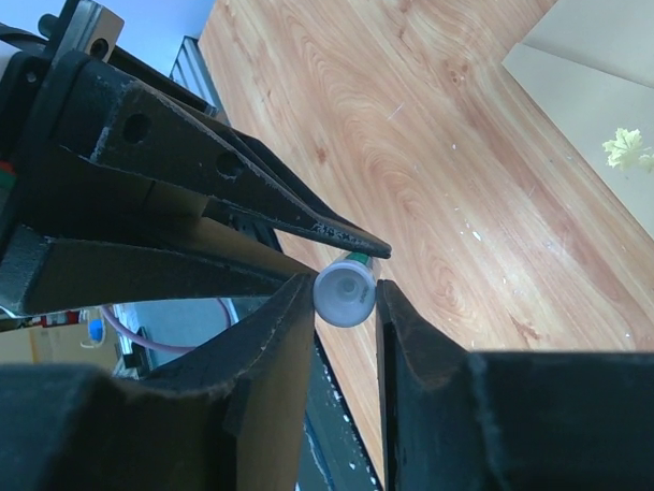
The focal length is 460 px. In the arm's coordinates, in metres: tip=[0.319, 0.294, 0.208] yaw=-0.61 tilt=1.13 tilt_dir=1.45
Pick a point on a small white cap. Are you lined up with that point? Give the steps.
Small white cap: pixel (343, 286)
Where the gripper would land, going straight down: (574, 268)
Offset right in the picture ≈ 0.008 m (measured in the arm's xy plane; from this camera angle, the point appears left of the landing spot)
Offset up in the picture ≈ 0.001 m
Picture right, in the arm's axes = (cos(yaw), sin(yaw)) = (cos(-0.61), sin(-0.61)) = (0.820, -0.573)
Picture up, in the arm's axes = (-sin(yaw), cos(yaw)) = (0.573, 0.820)
Move = offset right × picture right + offset up × picture up = 0.008 × (0.820, -0.573) + 0.001 × (0.573, 0.820) = (0.007, -0.004) m
New position = tip + move = (0.319, 0.294) + (0.007, -0.004) = (0.326, 0.290) m
Distance to move = √(0.007² + (-0.004)²) = 0.008 m
Lined up (within 0.02 m)? 0.008 < 0.02, so yes
